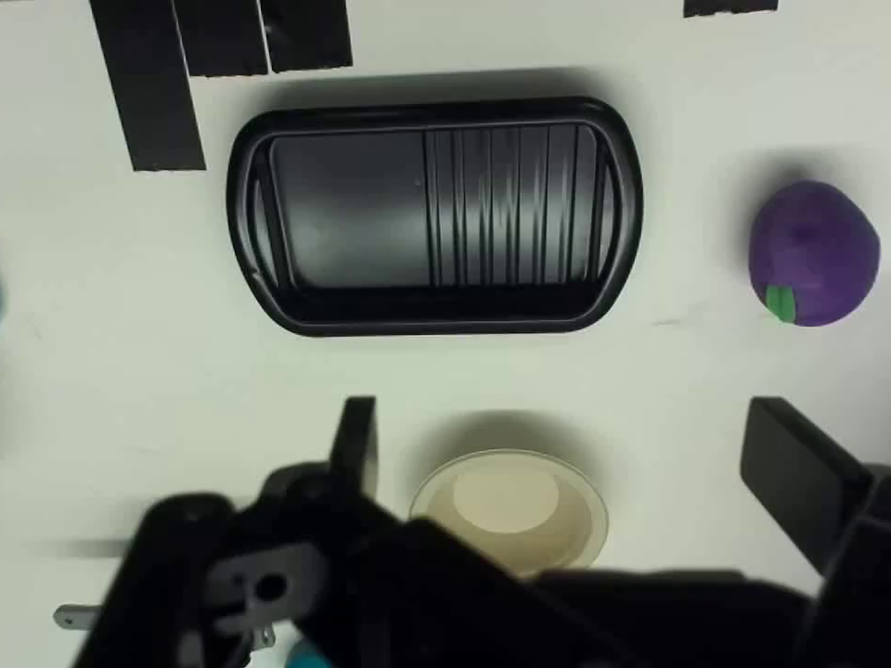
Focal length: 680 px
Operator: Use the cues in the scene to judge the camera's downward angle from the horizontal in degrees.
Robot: 59
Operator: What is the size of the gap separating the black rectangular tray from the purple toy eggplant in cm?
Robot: 6.7
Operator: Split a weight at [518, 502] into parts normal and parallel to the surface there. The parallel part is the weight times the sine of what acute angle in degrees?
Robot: 0
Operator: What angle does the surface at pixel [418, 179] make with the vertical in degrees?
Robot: 89
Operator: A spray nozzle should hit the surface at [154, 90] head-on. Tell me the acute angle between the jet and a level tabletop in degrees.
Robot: 90
